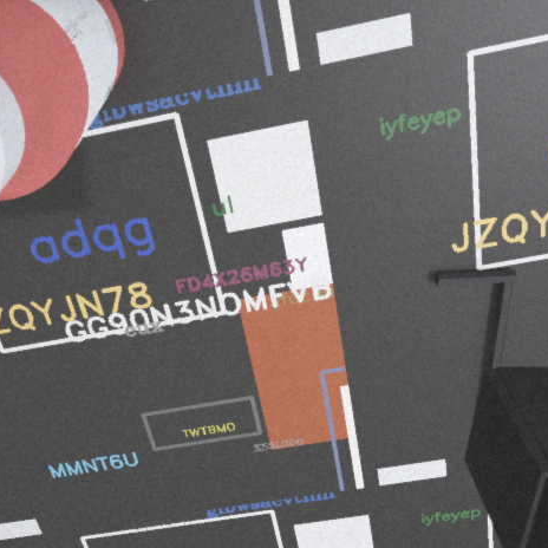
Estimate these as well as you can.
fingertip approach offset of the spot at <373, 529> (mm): 118
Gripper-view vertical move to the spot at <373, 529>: down
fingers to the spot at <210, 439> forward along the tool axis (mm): 119
